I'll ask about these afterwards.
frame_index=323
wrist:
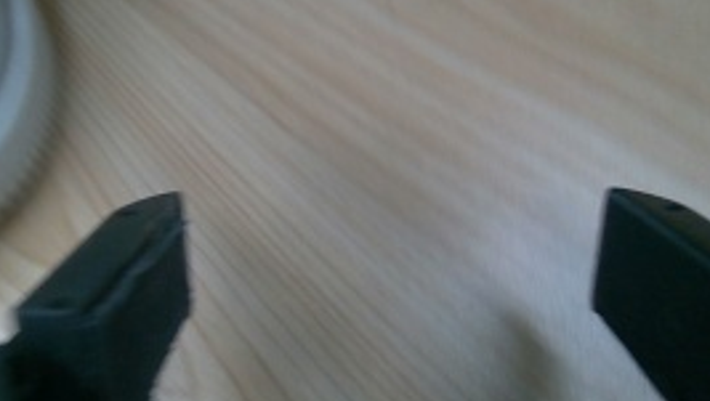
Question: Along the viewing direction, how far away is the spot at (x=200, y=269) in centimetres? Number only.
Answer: 12.5

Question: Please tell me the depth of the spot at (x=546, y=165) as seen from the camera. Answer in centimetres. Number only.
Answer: 13.8

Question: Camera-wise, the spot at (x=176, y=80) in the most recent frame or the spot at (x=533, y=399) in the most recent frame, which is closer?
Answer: spot at (x=533, y=399) in the most recent frame

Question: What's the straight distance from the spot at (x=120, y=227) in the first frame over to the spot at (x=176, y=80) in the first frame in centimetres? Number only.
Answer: 7.7

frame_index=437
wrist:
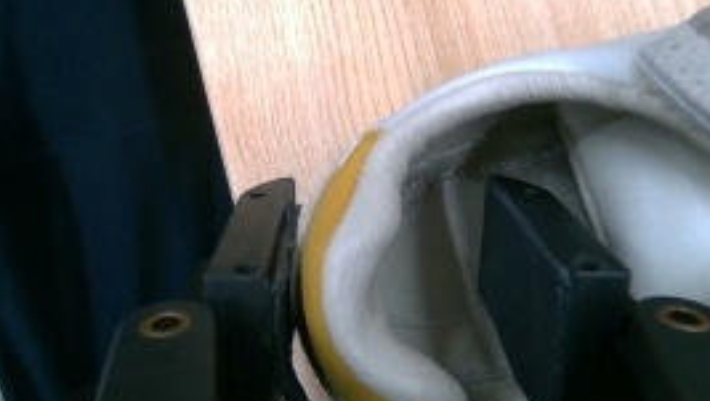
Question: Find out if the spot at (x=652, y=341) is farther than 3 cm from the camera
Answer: Yes

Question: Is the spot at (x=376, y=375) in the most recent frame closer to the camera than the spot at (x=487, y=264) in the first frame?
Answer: Yes

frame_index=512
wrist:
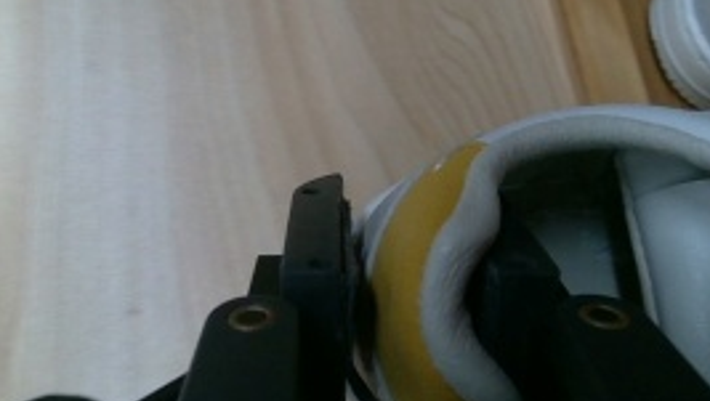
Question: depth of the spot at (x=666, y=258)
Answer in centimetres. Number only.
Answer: 9.8

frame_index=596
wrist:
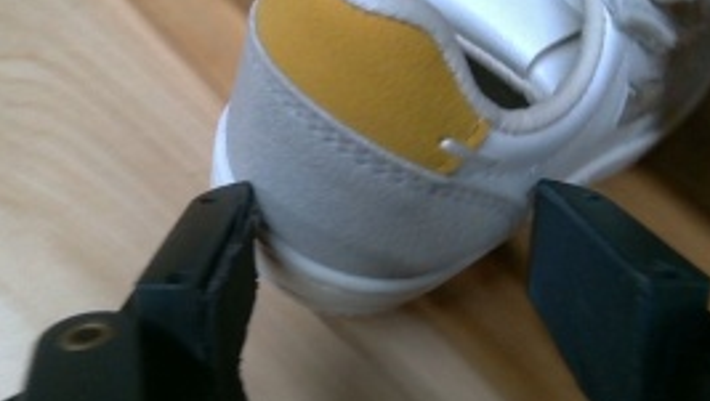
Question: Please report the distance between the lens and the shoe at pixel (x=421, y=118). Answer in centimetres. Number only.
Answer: 8.1

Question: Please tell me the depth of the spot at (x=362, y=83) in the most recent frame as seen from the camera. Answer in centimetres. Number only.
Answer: 8.0

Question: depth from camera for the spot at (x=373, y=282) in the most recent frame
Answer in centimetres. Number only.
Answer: 9.7

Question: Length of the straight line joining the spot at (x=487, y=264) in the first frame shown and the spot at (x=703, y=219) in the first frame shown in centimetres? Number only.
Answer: 5.1

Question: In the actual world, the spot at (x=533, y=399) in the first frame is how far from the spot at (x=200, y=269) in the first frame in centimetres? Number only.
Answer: 7.3

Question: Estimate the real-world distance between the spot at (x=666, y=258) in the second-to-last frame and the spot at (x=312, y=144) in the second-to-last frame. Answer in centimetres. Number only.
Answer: 11.8

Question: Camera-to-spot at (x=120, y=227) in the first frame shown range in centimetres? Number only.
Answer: 8.0

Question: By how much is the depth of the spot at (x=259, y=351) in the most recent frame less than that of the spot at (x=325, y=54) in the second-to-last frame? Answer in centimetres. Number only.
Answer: 6.7

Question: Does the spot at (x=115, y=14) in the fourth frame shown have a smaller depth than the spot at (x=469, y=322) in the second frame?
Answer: No

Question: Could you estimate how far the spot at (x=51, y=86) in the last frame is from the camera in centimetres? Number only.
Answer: 15.5

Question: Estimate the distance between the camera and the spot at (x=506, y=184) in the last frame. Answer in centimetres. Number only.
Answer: 9.2

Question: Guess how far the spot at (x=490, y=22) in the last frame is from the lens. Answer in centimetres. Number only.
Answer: 10.3

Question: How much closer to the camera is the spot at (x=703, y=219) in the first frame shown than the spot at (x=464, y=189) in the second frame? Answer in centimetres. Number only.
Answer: 3.0

